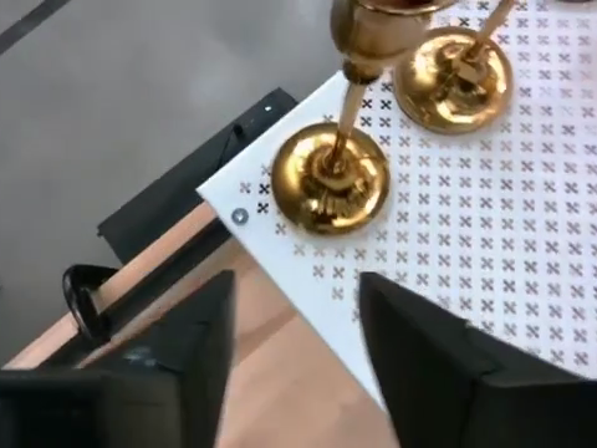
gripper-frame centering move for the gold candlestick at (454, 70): Right: 94 millimeters; up: 61 millimeters.
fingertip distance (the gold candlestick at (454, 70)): 179 millimeters.
